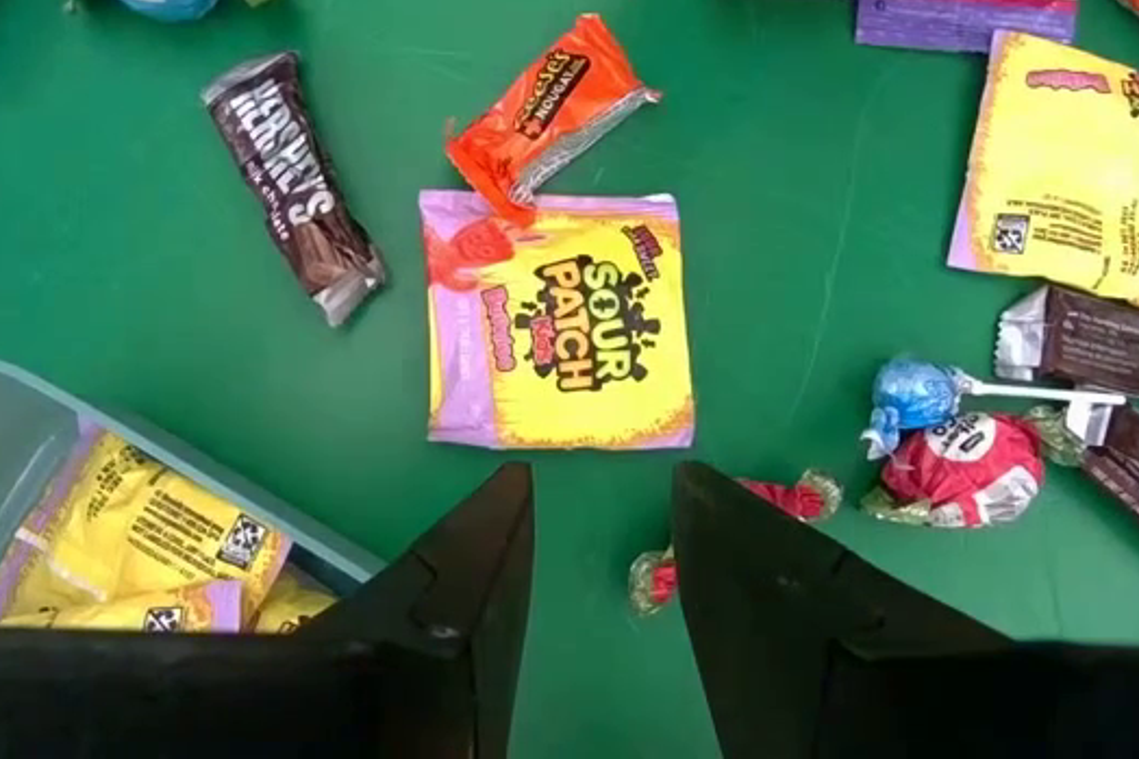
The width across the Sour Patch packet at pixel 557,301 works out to 2.9 inches.
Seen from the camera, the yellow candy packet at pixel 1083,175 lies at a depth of 8.7 inches.
